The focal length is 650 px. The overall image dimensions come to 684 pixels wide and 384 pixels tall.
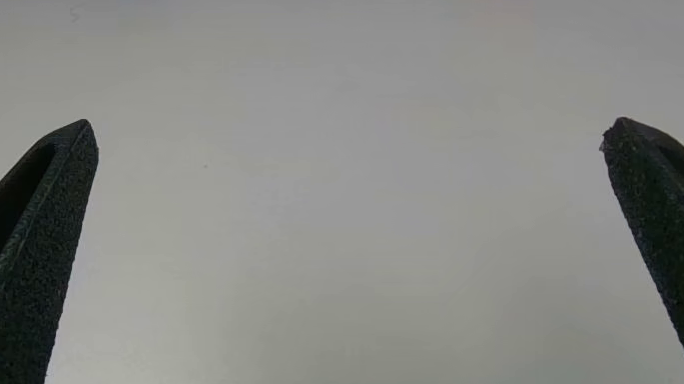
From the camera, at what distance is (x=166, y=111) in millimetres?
346

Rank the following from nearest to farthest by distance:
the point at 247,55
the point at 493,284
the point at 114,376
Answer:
the point at 114,376 → the point at 493,284 → the point at 247,55

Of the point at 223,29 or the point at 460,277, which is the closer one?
the point at 460,277

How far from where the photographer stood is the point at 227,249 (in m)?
0.276

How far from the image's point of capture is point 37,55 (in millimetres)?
386

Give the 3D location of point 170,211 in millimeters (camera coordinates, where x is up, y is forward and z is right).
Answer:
(-9, 293, -79)

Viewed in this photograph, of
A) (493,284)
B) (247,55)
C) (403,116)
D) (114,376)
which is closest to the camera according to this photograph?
(114,376)

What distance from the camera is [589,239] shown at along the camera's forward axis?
28.4 cm

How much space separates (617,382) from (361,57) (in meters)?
0.227

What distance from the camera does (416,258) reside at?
27.5 cm

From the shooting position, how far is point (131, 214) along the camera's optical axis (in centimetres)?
29.0

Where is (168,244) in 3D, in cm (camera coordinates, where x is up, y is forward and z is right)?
(-2.3, 27.9, -7.6)

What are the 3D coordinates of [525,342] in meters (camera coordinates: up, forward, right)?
(-0.055, 0.246, 0.067)

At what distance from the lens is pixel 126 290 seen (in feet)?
0.855

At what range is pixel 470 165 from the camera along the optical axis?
317 mm

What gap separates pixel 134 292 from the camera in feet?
0.852

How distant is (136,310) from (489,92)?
0.721ft

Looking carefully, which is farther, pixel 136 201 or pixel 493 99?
pixel 493 99

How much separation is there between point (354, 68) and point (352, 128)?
5.6cm

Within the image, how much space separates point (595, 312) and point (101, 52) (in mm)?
309

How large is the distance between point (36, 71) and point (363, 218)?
22.6cm

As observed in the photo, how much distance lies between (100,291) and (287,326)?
0.259 feet
